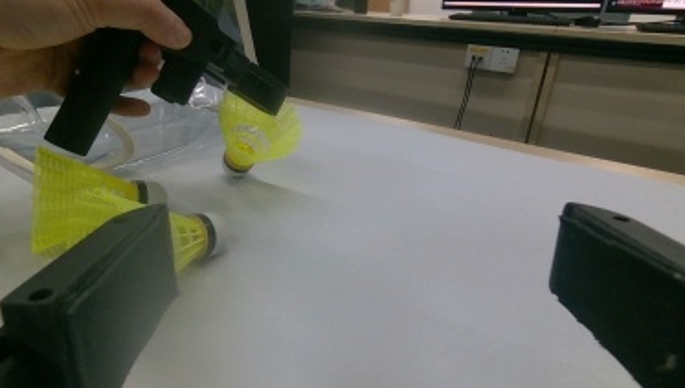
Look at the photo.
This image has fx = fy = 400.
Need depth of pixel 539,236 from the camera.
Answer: Roughly 0.283m.
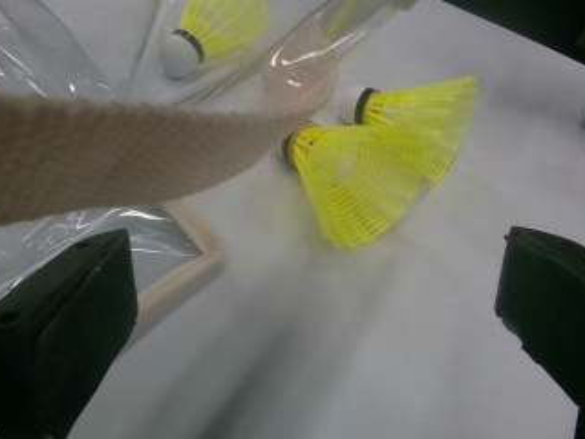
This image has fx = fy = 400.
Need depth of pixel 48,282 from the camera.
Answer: Roughly 0.065m.
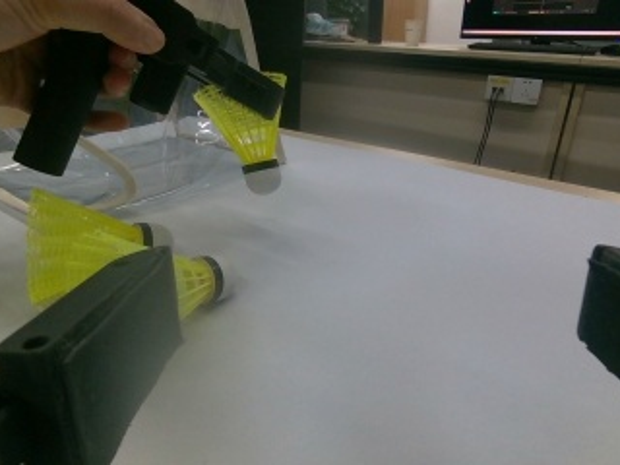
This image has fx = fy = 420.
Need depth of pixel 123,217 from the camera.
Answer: Roughly 0.359m.
